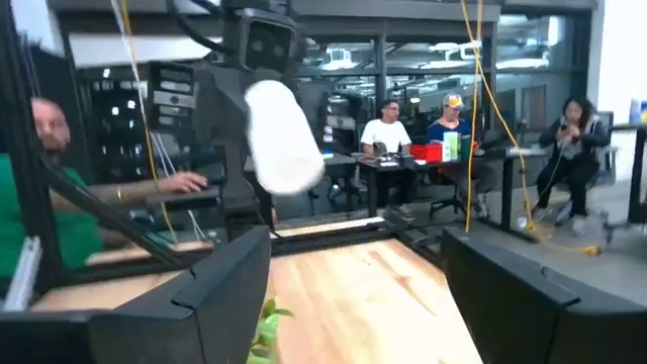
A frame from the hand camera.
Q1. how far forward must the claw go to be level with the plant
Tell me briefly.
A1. The plant: 11.9 centimetres.

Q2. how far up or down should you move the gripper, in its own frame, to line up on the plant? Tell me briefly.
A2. 16.8 centimetres down relative to the gripper axis.

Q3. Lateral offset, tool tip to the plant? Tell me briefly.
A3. Roughly 6.7 centimetres left for the plant.

